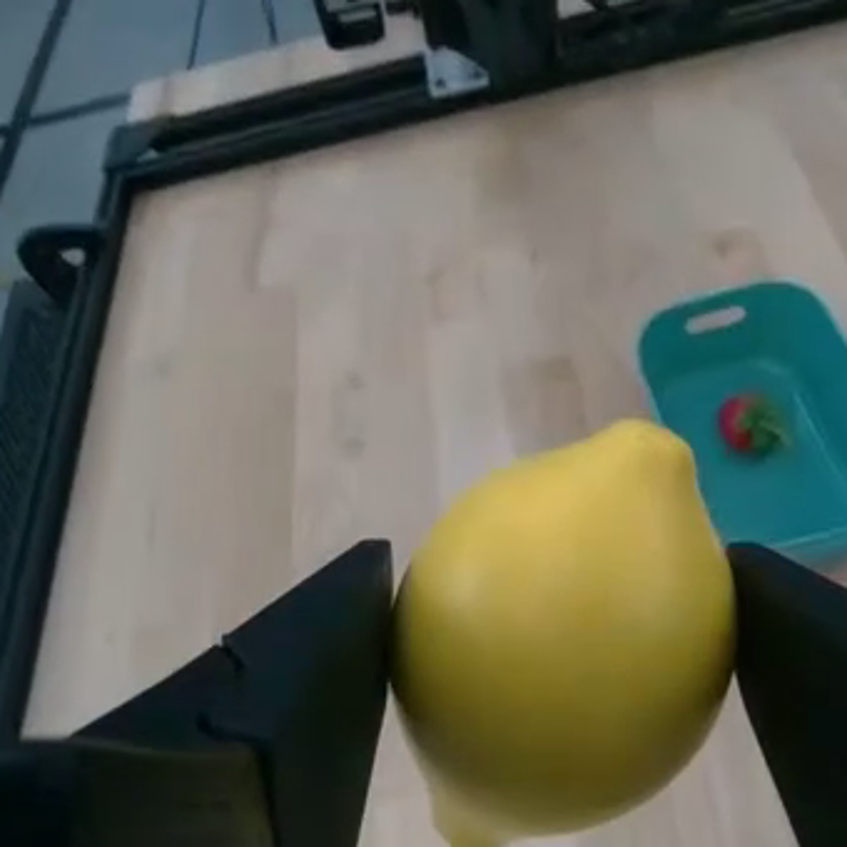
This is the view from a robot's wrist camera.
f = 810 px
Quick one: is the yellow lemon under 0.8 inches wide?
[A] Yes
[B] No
B

